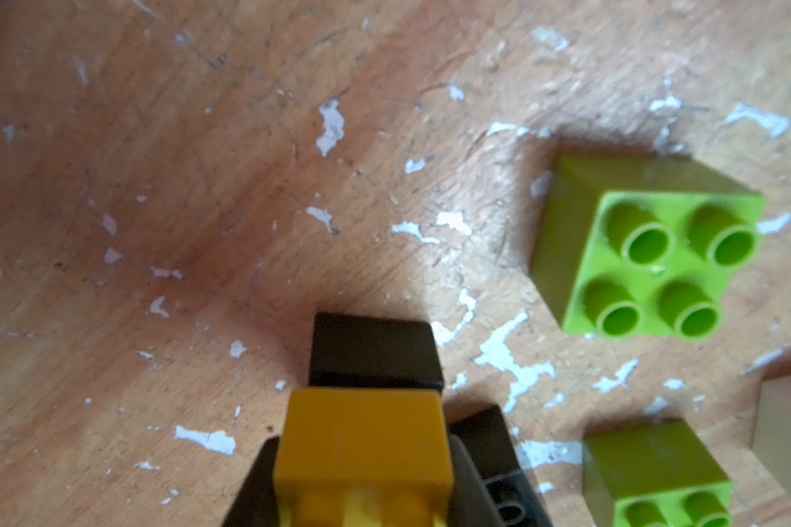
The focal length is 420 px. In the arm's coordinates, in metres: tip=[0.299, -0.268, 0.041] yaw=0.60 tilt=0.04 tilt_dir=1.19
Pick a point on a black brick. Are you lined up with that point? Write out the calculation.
Black brick: pixel (372, 353)
Going straight down, the gripper lands at: (358, 459)
Gap right in the picture ≈ 0.004 m
Gap up in the picture ≈ 0.017 m
Picture right, in the arm's axes = (cos(yaw), sin(yaw)) = (cos(0.60), sin(0.60)) = (0.825, 0.565)
Picture up, in the arm's axes = (-sin(yaw), cos(yaw)) = (-0.565, 0.825)
Move = gap right · picture right + gap up · picture up = 0.004 · (0.825, 0.565) + 0.017 · (-0.565, 0.825) = (-0.006, 0.016) m
New position = tip + move = (0.299, -0.268) + (-0.006, 0.016) = (0.293, -0.252) m
Length of the move = √((-0.006)² + 0.016²) = 0.017 m
Lined up (within 0.02 m)? 0.017 < 0.02, so yes
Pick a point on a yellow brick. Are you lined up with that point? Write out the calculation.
Yellow brick: pixel (364, 443)
Going straight down, the gripper lands at: (358, 459)
Gap right in the picture ≈ 0.001 m
Gap up in the picture ≈ 0.019 m
Picture right, in the arm's axes = (cos(yaw), sin(yaw)) = (cos(0.60), sin(0.60)) = (0.825, 0.565)
Picture up, in the arm's axes = (-sin(yaw), cos(yaw)) = (-0.565, 0.825)
Move = gap right · picture right + gap up · picture up = 0.001 · (0.825, 0.565) + 0.019 · (-0.565, 0.825) = (-0.010, 0.016) m
New position = tip + move = (0.299, -0.268) + (-0.010, 0.016) = (0.289, -0.252) m
Length of the move = √((-0.010)² + 0.016²) = 0.019 m
Lined up (within 0.02 m)? 0.019 < 0.02, so yes
